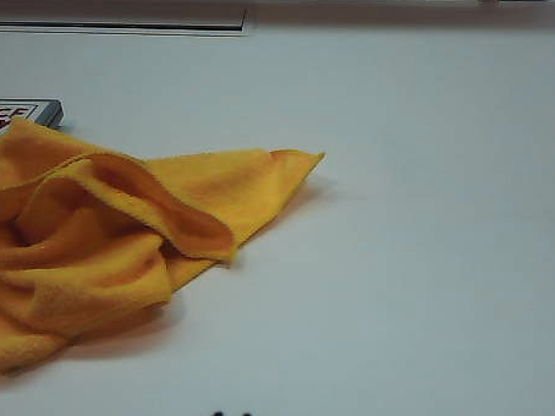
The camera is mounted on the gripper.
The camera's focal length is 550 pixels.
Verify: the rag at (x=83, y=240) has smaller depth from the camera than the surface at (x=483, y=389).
no
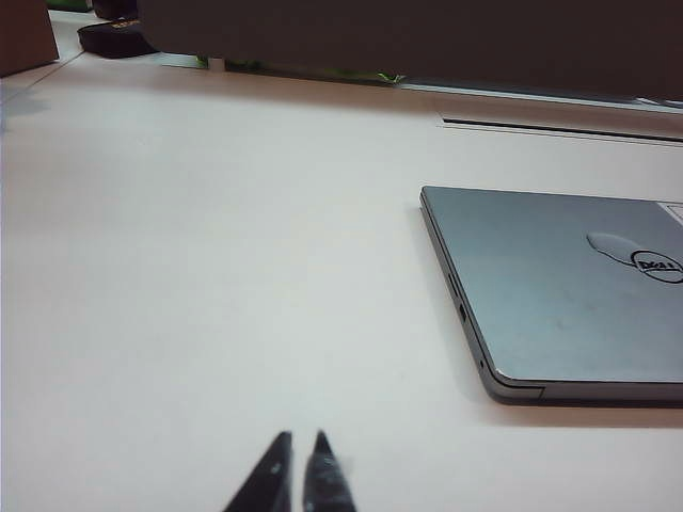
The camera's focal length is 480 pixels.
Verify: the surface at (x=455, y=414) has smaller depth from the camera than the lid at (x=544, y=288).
yes
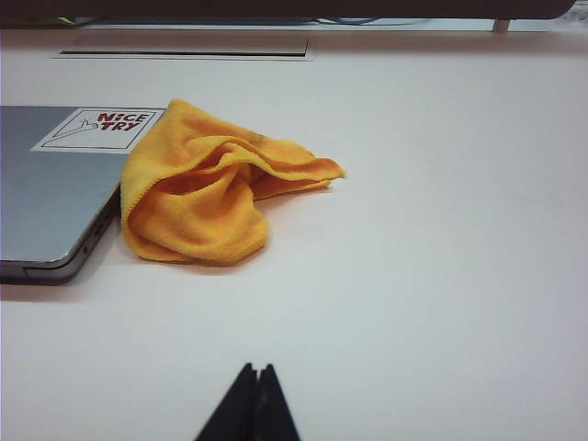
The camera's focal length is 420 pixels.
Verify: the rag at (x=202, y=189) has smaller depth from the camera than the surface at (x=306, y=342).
no
